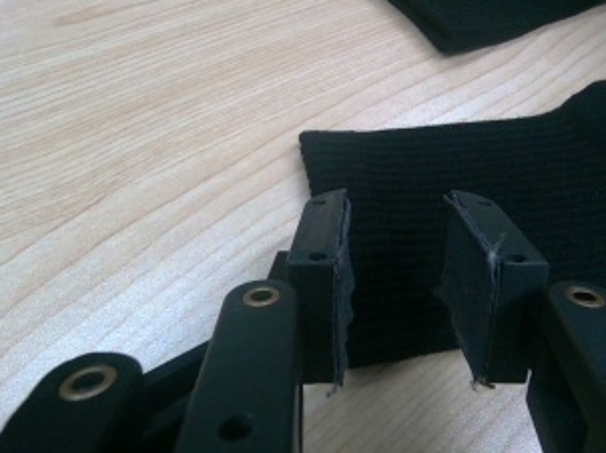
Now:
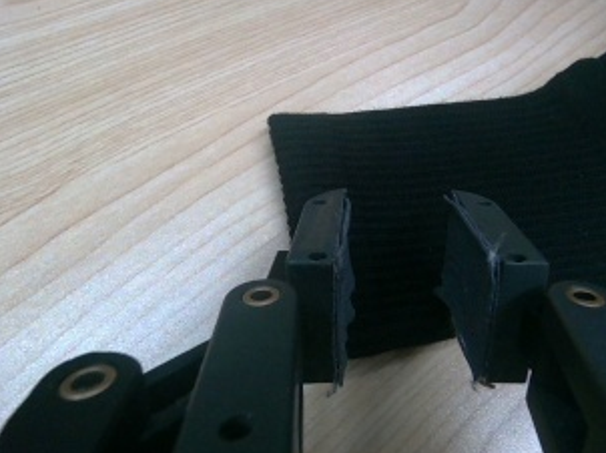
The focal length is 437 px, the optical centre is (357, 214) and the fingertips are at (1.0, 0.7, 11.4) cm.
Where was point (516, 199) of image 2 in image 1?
[533, 214]
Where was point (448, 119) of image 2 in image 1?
[468, 137]
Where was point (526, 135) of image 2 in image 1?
[544, 153]
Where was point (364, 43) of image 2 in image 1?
[388, 63]
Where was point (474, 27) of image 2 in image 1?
[493, 48]
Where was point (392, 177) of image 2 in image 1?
[415, 192]
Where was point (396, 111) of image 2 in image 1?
[419, 129]
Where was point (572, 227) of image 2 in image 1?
[588, 242]
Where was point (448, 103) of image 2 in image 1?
[468, 122]
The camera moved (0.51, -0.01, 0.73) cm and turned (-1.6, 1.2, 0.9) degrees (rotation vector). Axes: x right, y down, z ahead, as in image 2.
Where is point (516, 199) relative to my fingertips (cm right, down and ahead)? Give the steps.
In image 1: (533, 214)
Lens distortion: small
Corrected for the turn = (533, 214) rotated by (1.6, -1.2, -0.9) degrees = (522, 199)
Shift in x = 522 − 516 = 6 px, too small to triangulate
Depth ≈ 12.2 cm
Right of the camera = (x − centre x) × depth ÷ focal length = (516 − 357) × 12.2 ÷ 437 = 4.4 cm
Down from the camera = (y − centre y) × depth ÷ focal length = (199 − 214) × 12.2 ÷ 437 = -0.4 cm
Offset = (right, down, depth) − fingertips = (4.4, -0.4, 12.2) − (1.0, 0.7, 11.4) = (3.4, -1.1, 0.8) cm
Would closing now pinch that exact spot? maybe
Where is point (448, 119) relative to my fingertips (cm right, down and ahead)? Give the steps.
In image 1: (468, 137)
Lens distortion: small
Corrected for the turn = (468, 137) rotated by (1.6, -1.2, -0.9) degrees = (458, 123)
Shift in x = 458 − 448 = 10 px
Pixels from centre = 458 − 357 = 101 px
Depth = (focal length × move right − pixels from centre × move ahead) ÷ shift = (437 × 0.51 − 101 × 0.73) ÷ 10 = (222.87 − 73.73) ÷ 10 = 149.14 ÷ 10 = 14.9 cm
Right of the camera = (x − centre x) × depth ÷ focal length = (448 − 357) × 14.9 ÷ 437 = 3.1 cm
Down from the camera = (y − centre y) × depth ÷ focal length = (119 − 214) × 14.9 ÷ 437 = -3.2 cm
Offset = (right, down, depth) − fingertips = (3.1, -3.2, 14.9) − (1.0, 0.7, 11.4) = (2.1, -3.9, 3.5) cm
Would closing now pinch that exact spot? no
